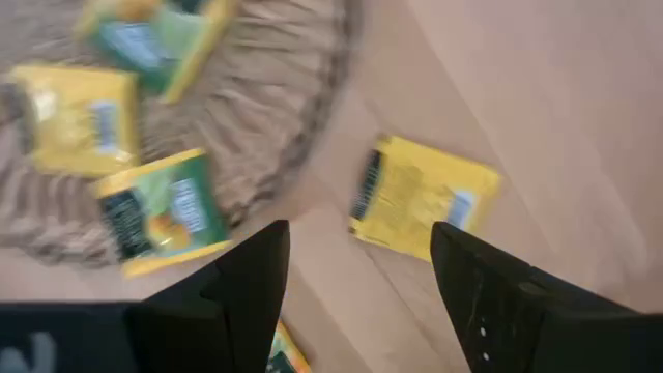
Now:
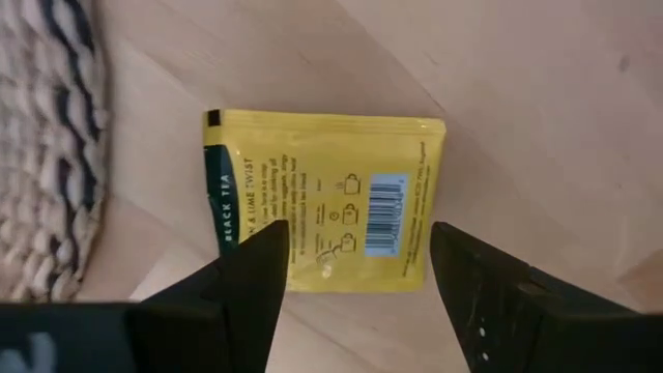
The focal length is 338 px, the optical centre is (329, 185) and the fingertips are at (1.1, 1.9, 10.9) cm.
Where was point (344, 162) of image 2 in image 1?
[443, 178]
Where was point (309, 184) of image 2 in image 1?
[420, 185]
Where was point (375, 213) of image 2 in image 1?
[451, 212]
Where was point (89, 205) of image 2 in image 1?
[297, 164]
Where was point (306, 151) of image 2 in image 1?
[425, 168]
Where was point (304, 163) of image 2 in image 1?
[422, 173]
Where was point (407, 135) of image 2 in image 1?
[479, 174]
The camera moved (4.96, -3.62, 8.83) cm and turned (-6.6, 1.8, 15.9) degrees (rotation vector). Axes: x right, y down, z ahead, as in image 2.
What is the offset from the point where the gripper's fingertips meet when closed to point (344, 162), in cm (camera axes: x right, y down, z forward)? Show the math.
In image 1: (443, 178)
Lens distortion: small
Without the rotation = (443, 178) rotated by (6.6, -1.8, -15.9) degrees = (421, 110)
Disparity in x = 421 - 344 = 77 px
Pixels from centre = 421 - 329 = 92 px
Depth = (focal length · move right - pixels from centre · move ahead) / disparity = (338 · 4.96 - 92 · 8.83) / 77 = (1676.48 - 812.36) / 77 = 864.12 / 77 = 11.2 cm
Right of the camera = (x - centre x) · depth / focal length = (344 - 329) · 11.2 / 338 = 0.5 cm
Down from the camera = (y - centre y) · depth / focal length = (162 - 185) · 11.2 / 338 = -0.8 cm
From the fingertips = (right, down, depth) - fingertips = (0.5, -0.8, 11.2) - (1.1, 1.9, 10.9) = (-0.6, -2.7, 0.3) cm
Between the fingers? no
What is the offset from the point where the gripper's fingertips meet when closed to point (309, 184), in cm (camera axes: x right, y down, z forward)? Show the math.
In image 1: (420, 185)
Lens distortion: small
Without the rotation = (420, 185) rotated by (6.6, -1.8, -15.9) degrees = (401, 123)
Disparity in x = 401 - 309 = 92 px
Pixels from centre = 401 - 329 = 72 px
Depth = (focal length · move right - pixels from centre · move ahead) / disparity = (338 · 4.96 - 72 · 8.83) / 92 = (1676.48 - 635.76) / 92 = 1040.72 / 92 = 11.3 cm
Right of the camera = (x - centre x) · depth / focal length = (309 - 329) · 11.3 / 338 = -0.7 cm
Down from the camera = (y - centre y) · depth / focal length = (184 - 185) · 11.3 / 338 = 0.0 cm
From the fingertips = (right, down, depth) - fingertips = (-0.7, 0.0, 11.3) - (1.1, 1.9, 10.9) = (-1.8, -1.9, 0.4) cm
Between the fingers? maybe
